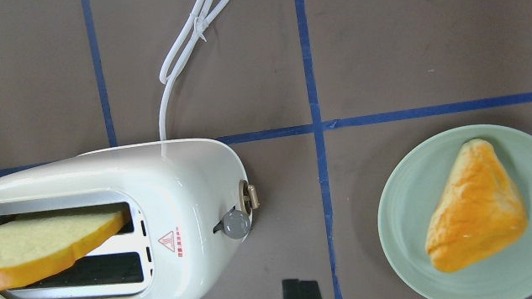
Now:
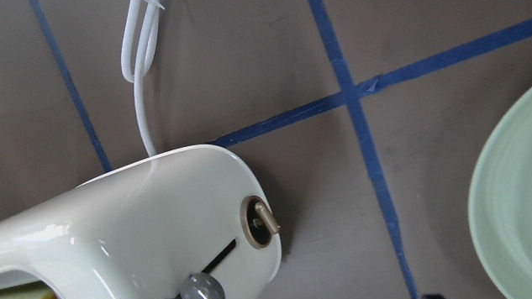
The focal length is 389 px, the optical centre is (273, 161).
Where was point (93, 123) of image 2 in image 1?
[111, 107]
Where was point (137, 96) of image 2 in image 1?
[166, 94]
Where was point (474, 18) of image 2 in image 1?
[397, 99]
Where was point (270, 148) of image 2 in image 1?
[256, 151]
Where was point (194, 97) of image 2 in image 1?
[207, 105]
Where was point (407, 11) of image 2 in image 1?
[362, 85]
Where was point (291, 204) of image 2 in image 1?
[261, 194]
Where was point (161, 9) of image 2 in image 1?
[202, 40]
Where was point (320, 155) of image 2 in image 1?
[290, 163]
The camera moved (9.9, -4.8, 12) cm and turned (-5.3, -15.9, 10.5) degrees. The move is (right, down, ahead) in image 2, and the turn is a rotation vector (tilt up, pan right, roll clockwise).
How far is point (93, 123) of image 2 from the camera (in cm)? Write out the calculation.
Same point in image 1: (111, 107)
Lens distortion: small
Without the rotation = (111, 107) rotated by (5.3, 15.9, -10.5) degrees = (216, 94)
Shift in x = 216 - 93 = 123 px
Pixels from centre = 216 - 273 = -57 px
Depth = (focal length * move right - pixels from centre * move ahead) / shift = (389 * 9.9 - (-57) * 12) / 123 = (3851.1 - (-684)) / 123 = 4535.1 / 123 = 36.9 cm
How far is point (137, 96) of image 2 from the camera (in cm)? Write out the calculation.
Same point in image 1: (166, 94)
Lens distortion: small
Without the rotation = (166, 94) rotated by (5.3, 15.9, -10.5) degrees = (262, 70)
Shift in x = 262 - 137 = 125 px
Pixels from centre = 262 - 273 = -11 px
Depth = (focal length * move right - pixels from centre * move ahead) / shift = (389 * 9.9 - (-11) * 12) / 125 = (3851.1 - (-132)) / 125 = 3983.1 / 125 = 31.9 cm
